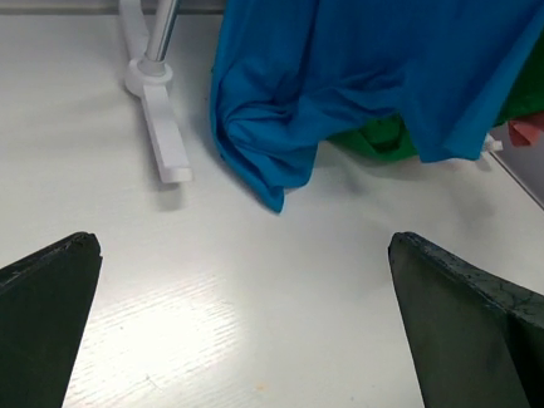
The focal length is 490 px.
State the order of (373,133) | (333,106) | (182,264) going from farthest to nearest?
(373,133), (333,106), (182,264)

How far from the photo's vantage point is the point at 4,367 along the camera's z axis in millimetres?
96

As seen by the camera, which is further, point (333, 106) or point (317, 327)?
point (333, 106)

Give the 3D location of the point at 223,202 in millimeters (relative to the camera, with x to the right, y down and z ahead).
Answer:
(-55, -2, 554)

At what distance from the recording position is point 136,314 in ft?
1.438

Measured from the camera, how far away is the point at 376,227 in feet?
2.030

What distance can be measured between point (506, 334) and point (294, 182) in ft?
1.725

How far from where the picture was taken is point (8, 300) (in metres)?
0.097

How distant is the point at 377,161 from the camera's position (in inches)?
27.77

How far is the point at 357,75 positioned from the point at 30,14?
1.474 ft

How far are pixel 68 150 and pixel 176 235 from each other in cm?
15.1

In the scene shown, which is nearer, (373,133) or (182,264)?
(182,264)

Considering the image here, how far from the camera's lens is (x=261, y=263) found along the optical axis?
52.3cm

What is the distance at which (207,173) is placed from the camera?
22.55 inches

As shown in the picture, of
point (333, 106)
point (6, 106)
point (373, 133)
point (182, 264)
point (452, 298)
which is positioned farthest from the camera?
point (373, 133)

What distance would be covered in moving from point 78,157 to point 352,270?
326 millimetres

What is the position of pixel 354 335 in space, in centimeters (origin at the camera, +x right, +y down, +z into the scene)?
(8.5, 13.5, 50.9)

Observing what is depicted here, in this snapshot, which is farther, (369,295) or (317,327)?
(369,295)

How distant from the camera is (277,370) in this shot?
0.454m

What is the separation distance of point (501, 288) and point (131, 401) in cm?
36.3

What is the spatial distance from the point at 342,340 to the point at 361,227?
0.522 feet

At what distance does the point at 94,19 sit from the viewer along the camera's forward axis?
0.676 meters

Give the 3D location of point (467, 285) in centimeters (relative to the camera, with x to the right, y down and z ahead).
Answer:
(3.9, 1.6, 9.9)
